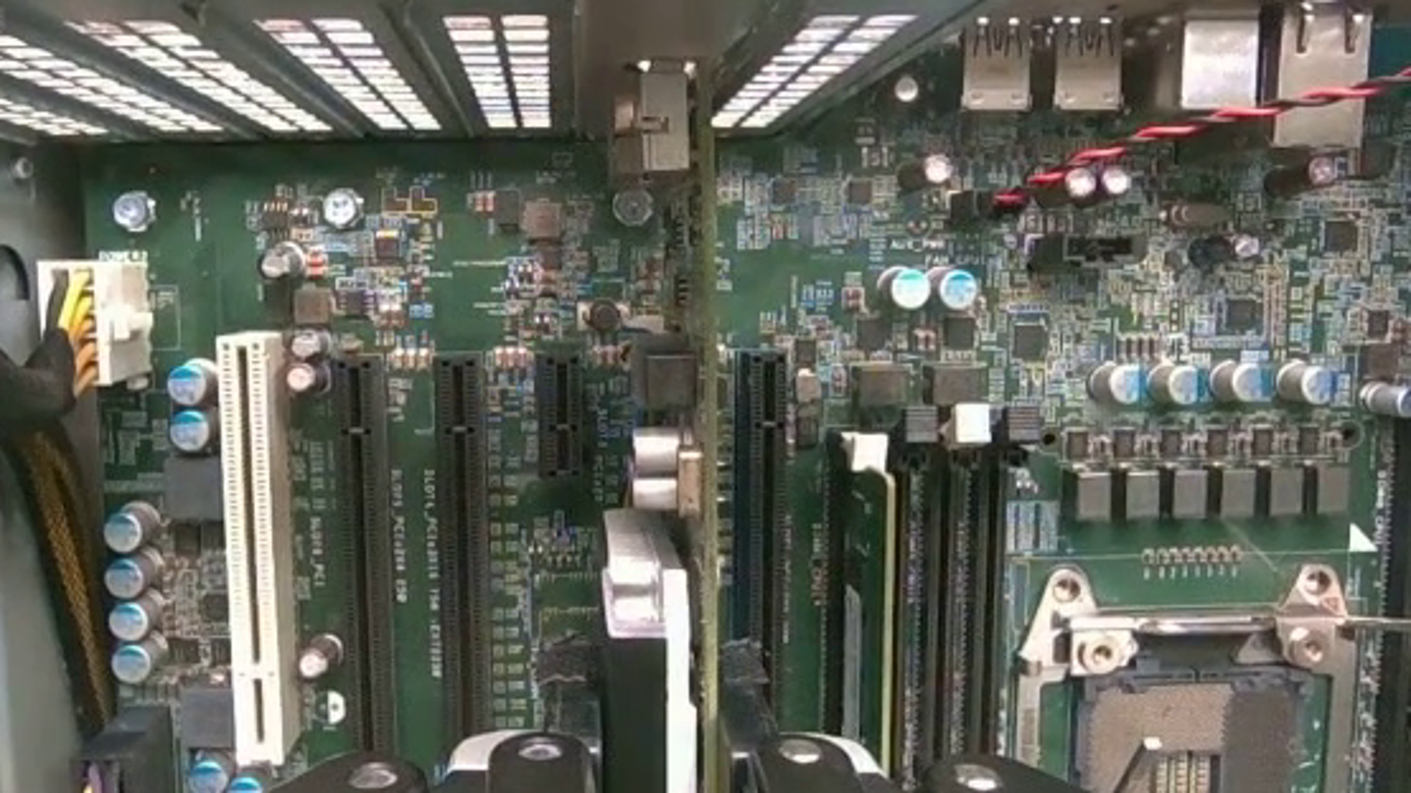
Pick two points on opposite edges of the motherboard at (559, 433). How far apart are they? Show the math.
True size ≈ 27.6 cm
Edge pixels: (101, 402), (1387, 490)
Size in the image = √((1387 - 101)² + (490 - 402)²) = 1289 px
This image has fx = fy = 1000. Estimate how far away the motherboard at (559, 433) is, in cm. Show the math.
Depth = focal length · true size / size in the image = 1000 · 27.6 / 1289 = 21.4 cm
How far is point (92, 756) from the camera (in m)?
0.19
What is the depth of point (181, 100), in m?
0.15
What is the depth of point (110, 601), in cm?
20.4
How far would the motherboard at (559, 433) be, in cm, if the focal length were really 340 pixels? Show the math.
Depth = focal length · true size / size in the image = 340 · 27.6 / 1289 = 7.3 cm
